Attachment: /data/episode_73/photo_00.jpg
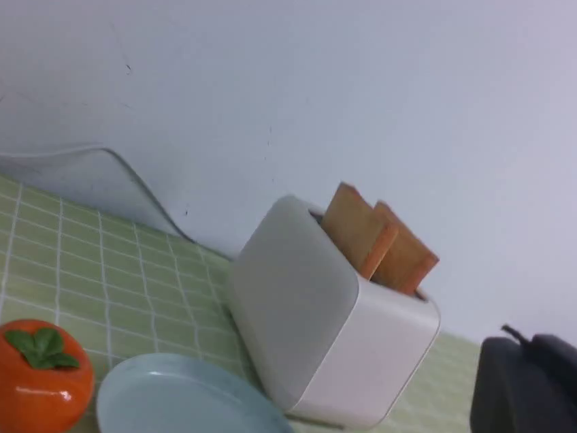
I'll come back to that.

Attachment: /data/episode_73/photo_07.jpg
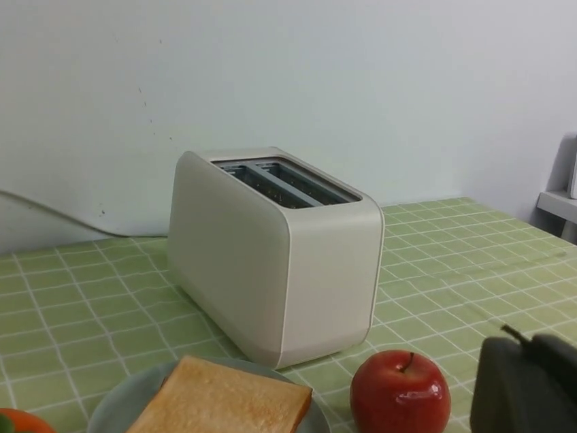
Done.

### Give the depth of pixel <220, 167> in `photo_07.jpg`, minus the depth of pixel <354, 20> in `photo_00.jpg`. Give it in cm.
-16.7 centimeters.

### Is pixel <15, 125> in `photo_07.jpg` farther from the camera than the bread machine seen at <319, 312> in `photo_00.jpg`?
Yes.

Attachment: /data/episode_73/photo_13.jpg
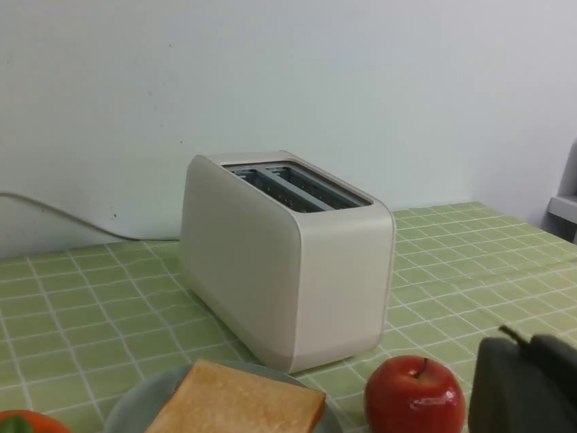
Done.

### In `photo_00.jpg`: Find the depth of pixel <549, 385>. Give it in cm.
About 9.6 centimeters.

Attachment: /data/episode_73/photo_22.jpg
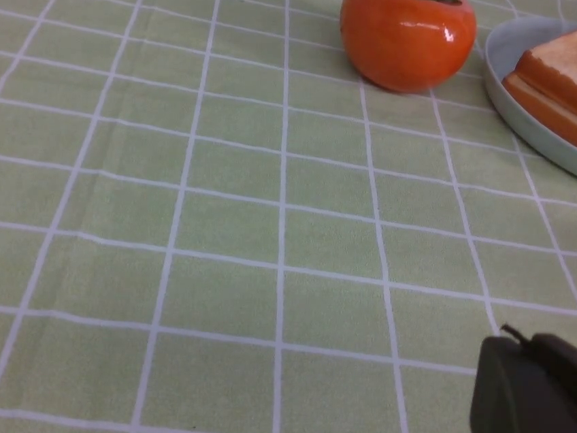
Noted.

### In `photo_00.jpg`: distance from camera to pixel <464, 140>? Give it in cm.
About 94.6 centimeters.

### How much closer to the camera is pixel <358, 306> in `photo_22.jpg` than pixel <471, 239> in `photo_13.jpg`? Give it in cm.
77.9 centimeters.

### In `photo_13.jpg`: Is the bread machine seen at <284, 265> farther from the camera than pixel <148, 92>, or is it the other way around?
Pixel <148, 92>.

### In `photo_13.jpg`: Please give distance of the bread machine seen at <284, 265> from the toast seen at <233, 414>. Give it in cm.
About 12.9 centimeters.

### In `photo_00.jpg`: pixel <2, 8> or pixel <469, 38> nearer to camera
Pixel <2, 8>.

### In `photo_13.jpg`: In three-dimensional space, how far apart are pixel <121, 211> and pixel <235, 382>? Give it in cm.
About 38.9 centimeters.

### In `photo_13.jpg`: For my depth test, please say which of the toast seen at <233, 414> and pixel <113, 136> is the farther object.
Pixel <113, 136>.

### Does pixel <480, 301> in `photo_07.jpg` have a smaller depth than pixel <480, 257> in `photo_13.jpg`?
Yes.

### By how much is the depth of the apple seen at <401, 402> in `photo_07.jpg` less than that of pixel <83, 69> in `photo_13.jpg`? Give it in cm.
25.8 centimeters.

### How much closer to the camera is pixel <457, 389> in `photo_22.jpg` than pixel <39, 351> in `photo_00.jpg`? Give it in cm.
17.7 centimeters.

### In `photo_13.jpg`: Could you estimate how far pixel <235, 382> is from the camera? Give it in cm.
About 51.0 centimeters.

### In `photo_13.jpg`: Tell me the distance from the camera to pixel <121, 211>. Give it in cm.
About 82.3 centimeters.

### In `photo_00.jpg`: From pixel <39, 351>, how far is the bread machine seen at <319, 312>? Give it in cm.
About 24.9 centimeters.

